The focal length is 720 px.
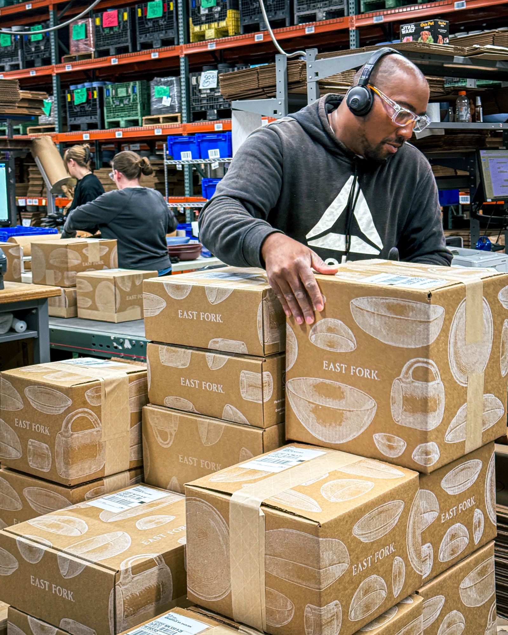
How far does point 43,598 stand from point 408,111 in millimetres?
1291

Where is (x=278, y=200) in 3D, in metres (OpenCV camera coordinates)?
(0.06, -0.28, 1.76)

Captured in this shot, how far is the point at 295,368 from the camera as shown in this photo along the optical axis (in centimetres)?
133

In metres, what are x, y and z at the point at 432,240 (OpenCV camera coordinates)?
(0.46, -0.20, 1.87)

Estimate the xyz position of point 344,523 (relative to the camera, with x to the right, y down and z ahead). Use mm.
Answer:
(128, 292, 1025)

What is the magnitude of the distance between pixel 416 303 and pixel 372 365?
0.14m

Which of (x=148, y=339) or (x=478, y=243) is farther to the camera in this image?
(x=478, y=243)

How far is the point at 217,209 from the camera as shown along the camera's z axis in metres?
1.56

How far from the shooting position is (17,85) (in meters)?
5.08

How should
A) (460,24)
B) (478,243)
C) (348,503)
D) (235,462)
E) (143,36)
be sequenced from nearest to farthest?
(348,503) < (235,462) < (478,243) < (460,24) < (143,36)

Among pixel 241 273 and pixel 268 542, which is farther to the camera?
pixel 241 273

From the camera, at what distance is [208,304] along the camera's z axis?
4.70 ft

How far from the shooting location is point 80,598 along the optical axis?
1283 mm

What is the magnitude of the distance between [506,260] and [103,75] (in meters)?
6.93

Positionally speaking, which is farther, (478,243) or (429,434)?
(478,243)

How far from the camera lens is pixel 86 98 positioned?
8438mm

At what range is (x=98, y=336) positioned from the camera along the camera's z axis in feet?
9.52

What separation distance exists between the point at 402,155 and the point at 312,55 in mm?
1569

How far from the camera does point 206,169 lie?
722cm

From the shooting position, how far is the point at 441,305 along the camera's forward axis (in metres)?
1.14

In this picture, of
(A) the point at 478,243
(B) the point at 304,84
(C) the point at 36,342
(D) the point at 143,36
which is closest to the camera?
(C) the point at 36,342

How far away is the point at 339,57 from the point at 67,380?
2.08m

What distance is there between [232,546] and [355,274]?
0.51 meters
